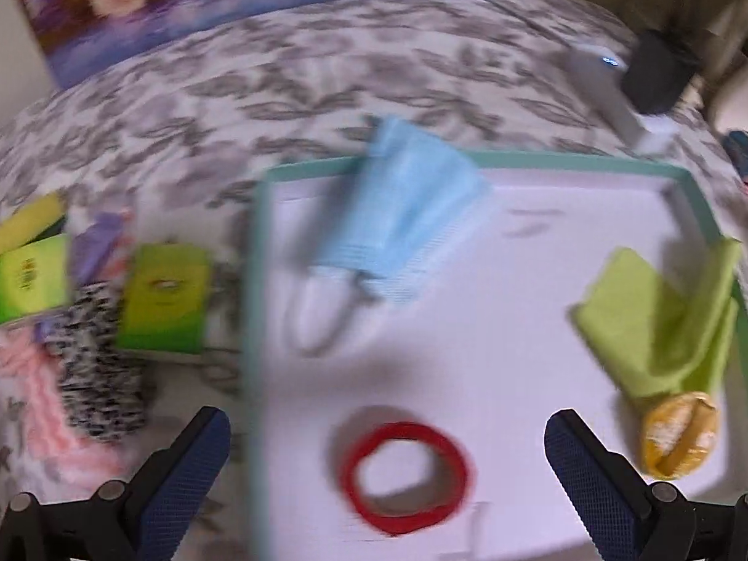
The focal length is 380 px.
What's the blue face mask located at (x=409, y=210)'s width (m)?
0.057 m.
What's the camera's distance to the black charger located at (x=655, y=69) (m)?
0.180 m.
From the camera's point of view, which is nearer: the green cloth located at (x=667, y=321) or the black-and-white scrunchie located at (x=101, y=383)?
The black-and-white scrunchie.
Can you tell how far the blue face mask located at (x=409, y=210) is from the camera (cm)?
16.6 cm.
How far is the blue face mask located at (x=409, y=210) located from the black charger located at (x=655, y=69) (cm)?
22.2 cm.
